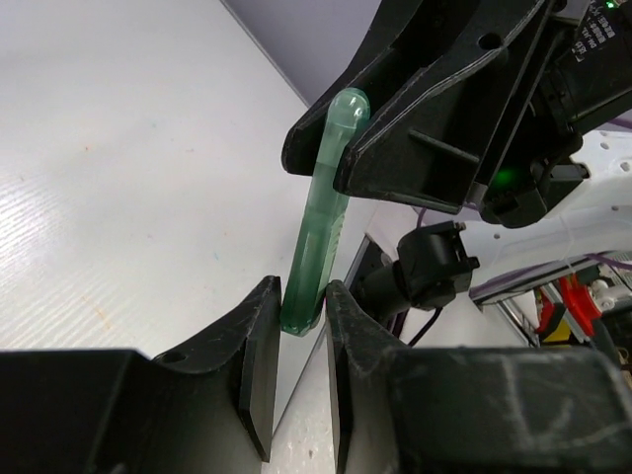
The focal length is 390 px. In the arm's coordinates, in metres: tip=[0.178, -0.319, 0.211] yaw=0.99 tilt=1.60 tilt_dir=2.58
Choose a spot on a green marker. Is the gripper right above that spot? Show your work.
Green marker: at (350, 111)
Where the gripper would land: (116, 408)
Error right in the picture ≈ -0.032 m (measured parallel to the ground, though from here the point appears right of the landing spot)
Error up in the picture ≈ 0.015 m
Picture right, in the arm's axes = (cos(yaw), sin(yaw)) = (cos(0.99), sin(0.99)) = (0.549, 0.836)
Picture up, in the arm's axes = (-sin(yaw), cos(yaw)) = (-0.836, 0.549)
Move = error right · picture right + error up · picture up = -0.032 · (0.549, 0.836) + 0.015 · (-0.836, 0.549) = (-0.030, -0.019) m
New position = tip + move = (0.178, -0.319) + (-0.030, -0.019) = (0.148, -0.338) m
Distance to move = √((-0.030)² + (-0.019)²) = 0.036 m
Lined up (within 0.02 m)? 0.036 ≥ 0.02, so no
